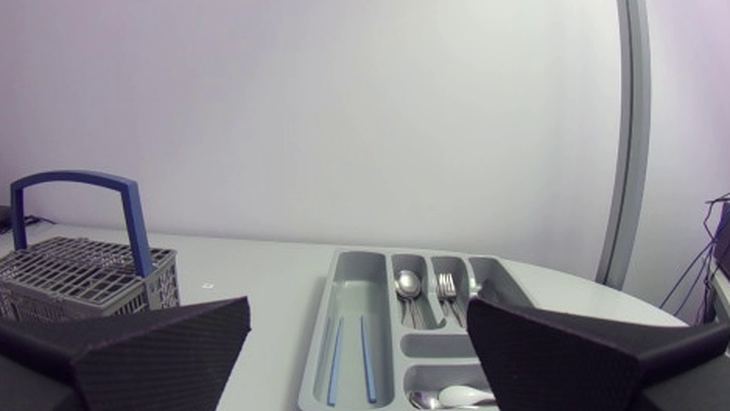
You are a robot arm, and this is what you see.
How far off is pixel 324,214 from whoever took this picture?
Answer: 80.5 centimeters.
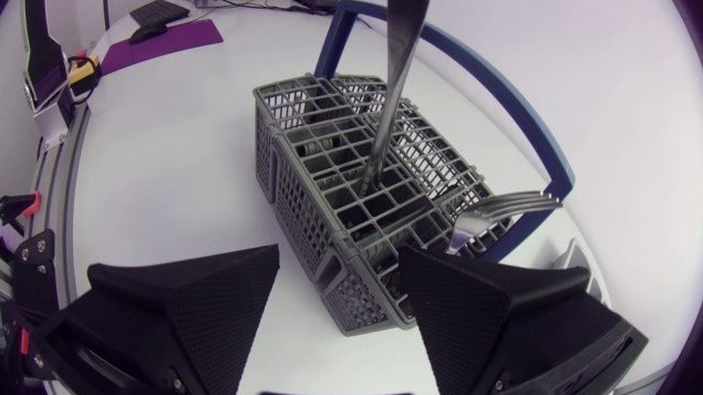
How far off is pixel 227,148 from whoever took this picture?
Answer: 29.8 centimeters.
